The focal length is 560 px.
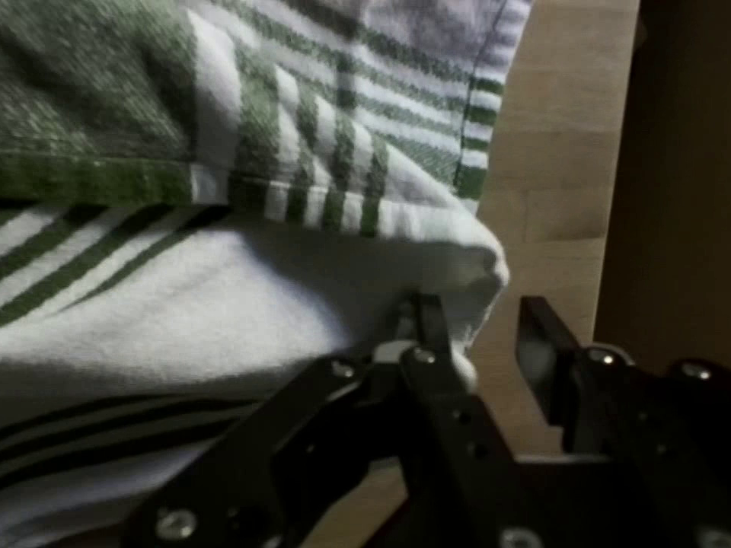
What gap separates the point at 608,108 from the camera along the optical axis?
0.232 meters

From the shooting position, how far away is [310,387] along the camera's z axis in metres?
0.114

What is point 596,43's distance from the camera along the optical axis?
223 mm

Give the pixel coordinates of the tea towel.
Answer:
(191, 297)

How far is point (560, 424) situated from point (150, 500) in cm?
9.8

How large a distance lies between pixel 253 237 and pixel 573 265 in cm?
15.7

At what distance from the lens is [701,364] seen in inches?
4.73

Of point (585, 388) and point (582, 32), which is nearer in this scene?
point (585, 388)

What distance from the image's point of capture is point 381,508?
0.272 m

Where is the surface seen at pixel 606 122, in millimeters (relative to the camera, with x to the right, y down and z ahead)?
(102, -64, 234)

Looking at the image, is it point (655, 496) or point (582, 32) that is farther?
point (582, 32)

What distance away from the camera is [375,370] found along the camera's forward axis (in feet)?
0.424

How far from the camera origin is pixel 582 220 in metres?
0.248

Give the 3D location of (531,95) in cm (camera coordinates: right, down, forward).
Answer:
(6.6, -7.1, 22.2)

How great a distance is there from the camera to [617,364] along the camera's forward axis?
0.124 meters

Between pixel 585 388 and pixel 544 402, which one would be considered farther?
pixel 544 402

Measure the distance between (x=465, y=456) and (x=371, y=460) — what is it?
0.039 metres

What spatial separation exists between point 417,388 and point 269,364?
63mm
